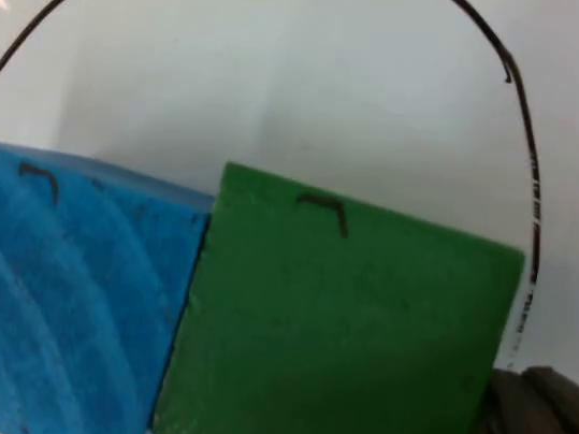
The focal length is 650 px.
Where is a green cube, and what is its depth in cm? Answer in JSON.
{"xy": [338, 336], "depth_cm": 10.7}
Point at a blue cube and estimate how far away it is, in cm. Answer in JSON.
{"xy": [59, 259], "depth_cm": 11.7}
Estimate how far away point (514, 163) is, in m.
0.150
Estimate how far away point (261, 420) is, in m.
0.110
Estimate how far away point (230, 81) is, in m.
0.163
